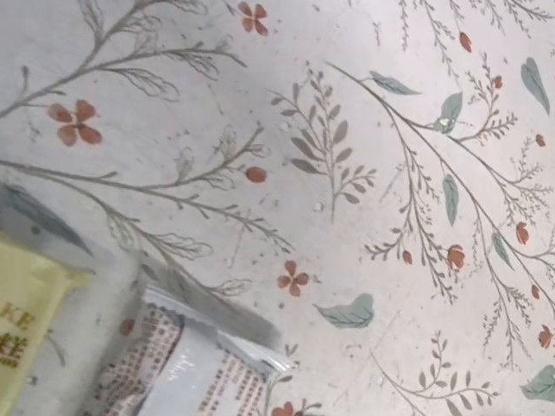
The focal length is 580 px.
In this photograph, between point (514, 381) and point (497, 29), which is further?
point (497, 29)

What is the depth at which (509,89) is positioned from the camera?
306 mm

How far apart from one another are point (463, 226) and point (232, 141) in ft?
0.388

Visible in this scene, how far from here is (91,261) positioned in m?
0.198

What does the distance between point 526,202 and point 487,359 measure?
0.087 meters

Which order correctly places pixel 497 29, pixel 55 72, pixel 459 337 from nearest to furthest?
pixel 55 72 → pixel 459 337 → pixel 497 29

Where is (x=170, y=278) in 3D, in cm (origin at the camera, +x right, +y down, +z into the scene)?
(-3.3, 2.3, 20.7)

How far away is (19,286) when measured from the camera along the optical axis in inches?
6.59

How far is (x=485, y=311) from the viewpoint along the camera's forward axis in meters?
0.270

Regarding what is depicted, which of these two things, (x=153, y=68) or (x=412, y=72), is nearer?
(x=153, y=68)

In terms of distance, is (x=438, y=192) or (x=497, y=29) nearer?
(x=438, y=192)

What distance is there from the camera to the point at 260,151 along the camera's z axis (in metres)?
0.230

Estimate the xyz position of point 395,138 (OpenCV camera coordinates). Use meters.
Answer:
(0.054, -0.029, 0.262)

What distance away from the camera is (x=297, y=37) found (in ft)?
0.809

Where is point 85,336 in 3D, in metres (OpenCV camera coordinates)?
(-0.055, 0.037, 0.193)

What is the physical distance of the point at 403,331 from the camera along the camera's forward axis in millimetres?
245

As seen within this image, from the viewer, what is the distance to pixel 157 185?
211mm

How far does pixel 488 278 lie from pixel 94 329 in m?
0.178

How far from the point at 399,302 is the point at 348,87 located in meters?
0.088

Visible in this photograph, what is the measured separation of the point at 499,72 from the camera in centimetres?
30.4

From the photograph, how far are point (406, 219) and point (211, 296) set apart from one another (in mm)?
93

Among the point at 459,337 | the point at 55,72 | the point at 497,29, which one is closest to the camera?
the point at 55,72

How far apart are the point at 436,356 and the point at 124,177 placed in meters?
0.144
